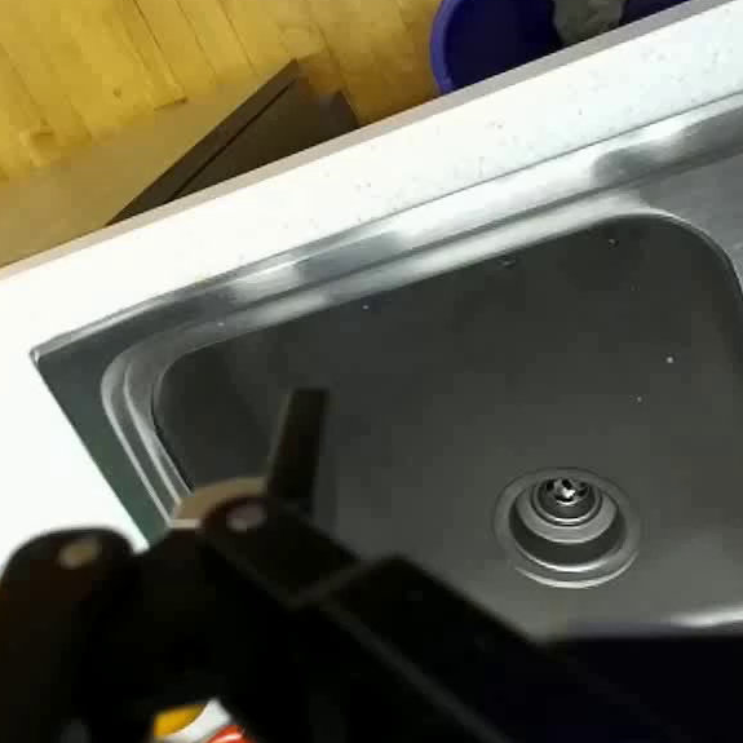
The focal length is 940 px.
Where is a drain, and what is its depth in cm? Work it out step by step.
Position in the image: (565, 523)
Endpoints: (494, 523), (638, 532)
Size in pixels = sqrt((638 - 494)^2 + (532 - 523)^2) = 144 px
Physical size: about 11.2 cm
Distance = focal length * physical size / size in pixels = 940 * 11.2 / 144 = 73.1 cm
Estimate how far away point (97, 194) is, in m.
0.953
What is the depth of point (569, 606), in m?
0.761
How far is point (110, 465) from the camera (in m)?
0.585
